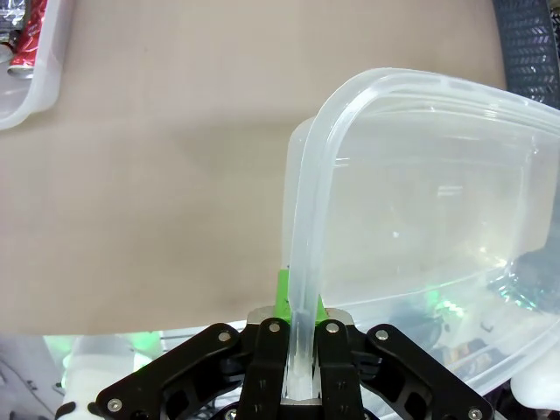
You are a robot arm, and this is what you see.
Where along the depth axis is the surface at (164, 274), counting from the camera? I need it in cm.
36.3 centimetres
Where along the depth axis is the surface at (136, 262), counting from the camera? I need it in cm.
34.9 centimetres
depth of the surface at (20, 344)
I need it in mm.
1119 millimetres
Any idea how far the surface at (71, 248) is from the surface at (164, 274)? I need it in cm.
12.2 centimetres
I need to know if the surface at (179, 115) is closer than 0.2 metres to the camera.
nope
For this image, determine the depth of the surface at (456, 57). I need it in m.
0.410 metres
